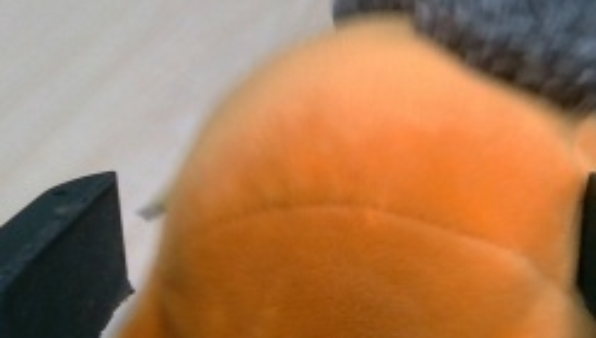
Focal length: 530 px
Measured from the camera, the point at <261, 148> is 9.6 cm away.
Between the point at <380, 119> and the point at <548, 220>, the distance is 3.3 cm.
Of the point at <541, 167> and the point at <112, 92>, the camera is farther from the point at <112, 92>.
